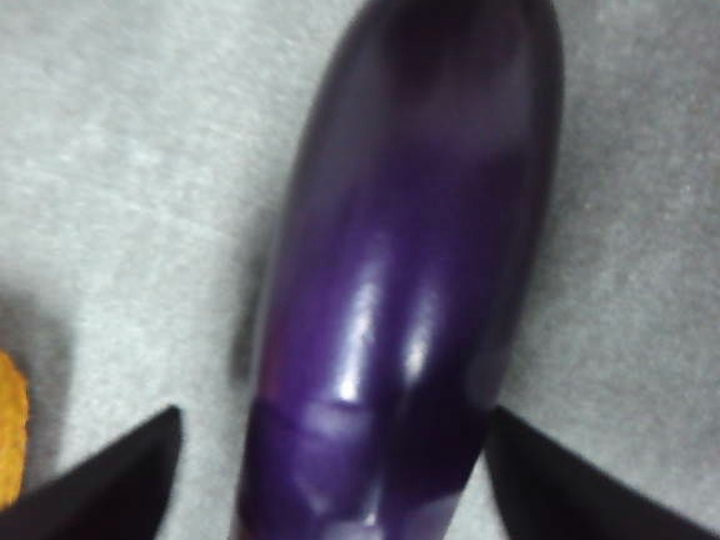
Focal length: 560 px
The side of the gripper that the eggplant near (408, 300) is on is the right.
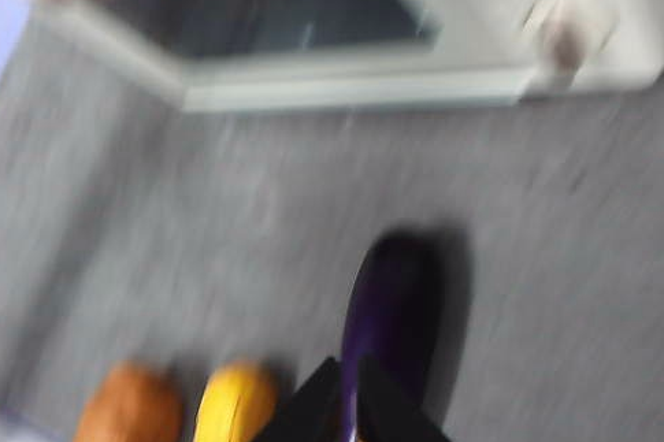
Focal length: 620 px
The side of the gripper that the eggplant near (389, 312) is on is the right.
